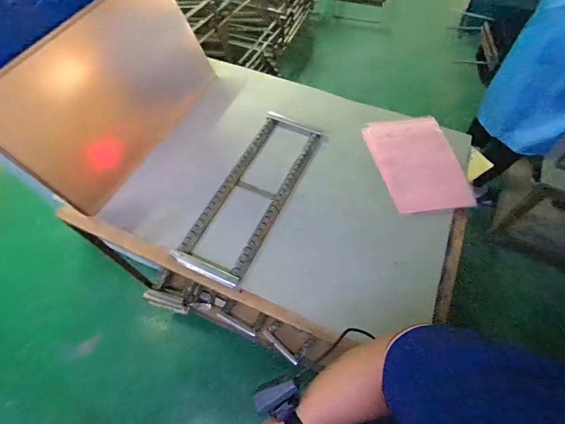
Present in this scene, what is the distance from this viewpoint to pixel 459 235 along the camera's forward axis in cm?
84.5

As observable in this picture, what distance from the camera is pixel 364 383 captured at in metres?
0.417

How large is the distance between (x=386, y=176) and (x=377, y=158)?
62 millimetres

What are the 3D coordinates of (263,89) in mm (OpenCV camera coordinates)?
(-60, -388, 1041)

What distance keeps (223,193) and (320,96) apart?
0.439m

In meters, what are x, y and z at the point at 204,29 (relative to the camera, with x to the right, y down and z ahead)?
(-0.300, -0.701, 1.266)

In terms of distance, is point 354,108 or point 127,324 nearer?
point 354,108

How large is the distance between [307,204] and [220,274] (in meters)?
0.334

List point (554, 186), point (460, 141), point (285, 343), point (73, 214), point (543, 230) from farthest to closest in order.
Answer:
point (543, 230), point (554, 186), point (285, 343), point (460, 141), point (73, 214)

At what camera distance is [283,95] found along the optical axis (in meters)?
1.043

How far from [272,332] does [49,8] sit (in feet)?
4.022

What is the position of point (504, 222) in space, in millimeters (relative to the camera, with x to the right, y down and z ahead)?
(1271, 59, 1889)

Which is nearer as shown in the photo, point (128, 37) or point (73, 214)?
point (73, 214)

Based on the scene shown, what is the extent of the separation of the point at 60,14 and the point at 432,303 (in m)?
1.078

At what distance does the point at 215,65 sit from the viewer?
111.7 centimetres

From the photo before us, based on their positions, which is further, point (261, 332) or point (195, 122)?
point (195, 122)

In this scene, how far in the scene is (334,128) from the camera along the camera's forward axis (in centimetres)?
103.0

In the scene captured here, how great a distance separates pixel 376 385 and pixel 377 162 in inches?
26.60

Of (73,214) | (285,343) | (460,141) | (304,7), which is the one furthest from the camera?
(304,7)

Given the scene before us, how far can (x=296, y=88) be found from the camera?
40.72 inches

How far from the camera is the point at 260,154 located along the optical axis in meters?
0.950

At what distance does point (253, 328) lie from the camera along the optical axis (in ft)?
4.442

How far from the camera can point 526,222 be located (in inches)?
70.39
